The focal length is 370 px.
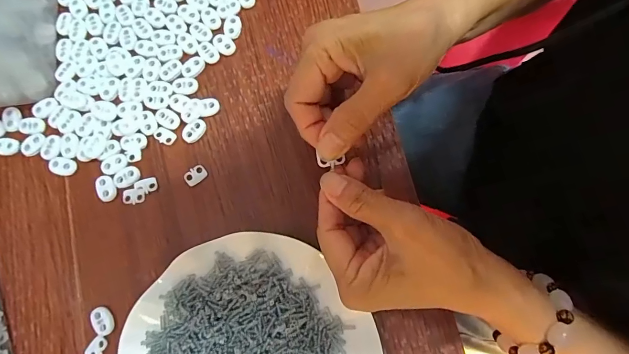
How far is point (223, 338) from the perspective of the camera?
27.9 centimetres

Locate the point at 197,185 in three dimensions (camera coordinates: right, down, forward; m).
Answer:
(-0.100, 0.008, 0.320)

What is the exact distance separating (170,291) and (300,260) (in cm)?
10.2

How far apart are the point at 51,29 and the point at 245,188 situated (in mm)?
240

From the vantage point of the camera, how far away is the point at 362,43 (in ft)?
0.712

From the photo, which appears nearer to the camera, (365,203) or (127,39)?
(365,203)

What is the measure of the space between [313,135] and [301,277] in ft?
0.376

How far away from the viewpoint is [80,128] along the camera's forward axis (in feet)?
1.081

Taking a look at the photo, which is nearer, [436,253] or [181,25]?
[436,253]

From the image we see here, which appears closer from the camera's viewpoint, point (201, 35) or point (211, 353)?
point (211, 353)

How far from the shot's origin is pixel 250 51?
34.5 centimetres

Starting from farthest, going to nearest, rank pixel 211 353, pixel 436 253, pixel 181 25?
pixel 181 25, pixel 211 353, pixel 436 253

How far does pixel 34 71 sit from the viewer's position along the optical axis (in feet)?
1.113

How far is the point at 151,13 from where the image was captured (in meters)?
0.349

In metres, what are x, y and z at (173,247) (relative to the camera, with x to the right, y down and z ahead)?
(-0.117, 0.058, 0.311)

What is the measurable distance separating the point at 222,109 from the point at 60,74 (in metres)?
0.153

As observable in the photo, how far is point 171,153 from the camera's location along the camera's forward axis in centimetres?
32.6

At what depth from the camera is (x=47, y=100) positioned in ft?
1.097

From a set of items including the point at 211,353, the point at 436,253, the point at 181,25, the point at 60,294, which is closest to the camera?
the point at 436,253

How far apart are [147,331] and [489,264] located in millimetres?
244

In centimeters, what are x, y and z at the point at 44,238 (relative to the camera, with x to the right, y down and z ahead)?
(-23.3, 5.3, 32.3)

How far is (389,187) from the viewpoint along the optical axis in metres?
0.344
